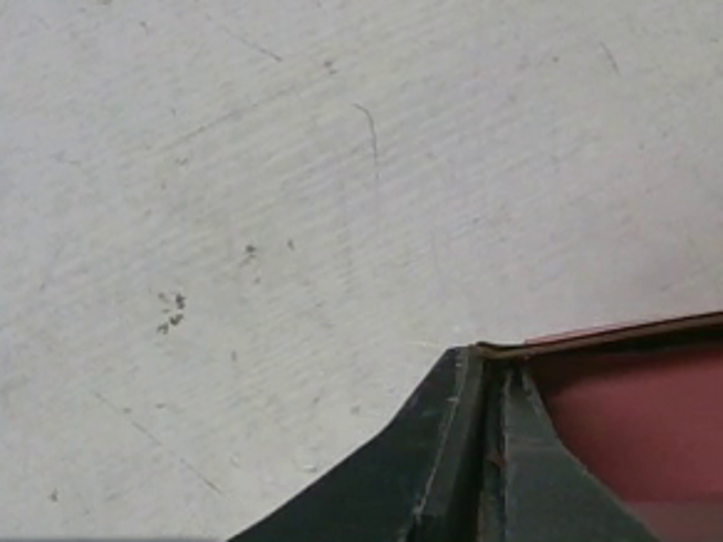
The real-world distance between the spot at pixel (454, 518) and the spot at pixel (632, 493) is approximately 6 centimeters.
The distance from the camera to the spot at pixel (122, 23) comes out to 31 centimeters.
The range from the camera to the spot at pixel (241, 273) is 27 centimeters.
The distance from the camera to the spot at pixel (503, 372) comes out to 13 centimeters.
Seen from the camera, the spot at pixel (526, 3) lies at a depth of 27 centimeters.
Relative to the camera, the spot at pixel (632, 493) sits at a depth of 14 centimeters.
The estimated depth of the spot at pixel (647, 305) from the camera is 23 centimeters.
